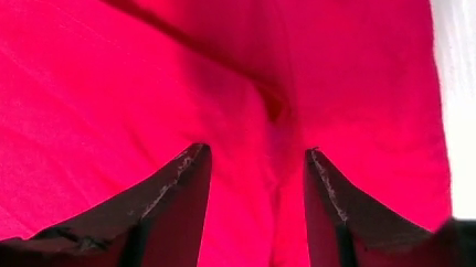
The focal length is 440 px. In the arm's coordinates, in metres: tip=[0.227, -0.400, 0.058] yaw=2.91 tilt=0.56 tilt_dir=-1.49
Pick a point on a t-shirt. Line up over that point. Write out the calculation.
T-shirt: at (139, 7)
Going straight down, the gripper lands at: (272, 123)
Error right in the image ≈ -0.055 m
Error up in the image ≈ 0.046 m
Image right, in the arm's axes = (cos(yaw), sin(yaw)) = (cos(2.91), sin(2.91)) = (-0.973, 0.230)
Image up, in the arm's axes = (-sin(yaw), cos(yaw)) = (-0.230, -0.973)
Move = error right × image right + error up × image up = -0.055 × (-0.973, 0.230) + 0.046 × (-0.230, -0.973) = (0.043, -0.057) m
New position = tip + move = (0.227, -0.400) + (0.043, -0.057) = (0.270, -0.457) m
Distance to move = √(0.043² + (-0.057)²) = 0.071 m
Lined up to begin with (within 0.02 m)? 0.071 ≥ 0.02, so no
